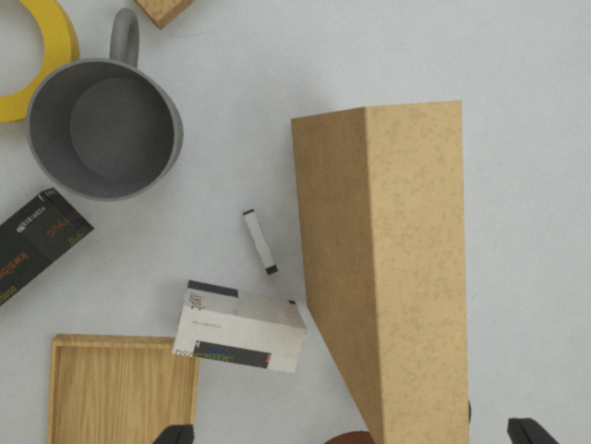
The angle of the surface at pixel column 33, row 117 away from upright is 1°.
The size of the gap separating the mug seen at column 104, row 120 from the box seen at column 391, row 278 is 3 inches.
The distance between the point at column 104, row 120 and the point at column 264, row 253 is 7 inches.
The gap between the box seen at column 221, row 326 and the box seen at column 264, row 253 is 1 inch.
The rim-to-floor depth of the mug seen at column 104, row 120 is 3 inches.
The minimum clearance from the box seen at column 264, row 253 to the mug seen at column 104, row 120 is 3 inches.
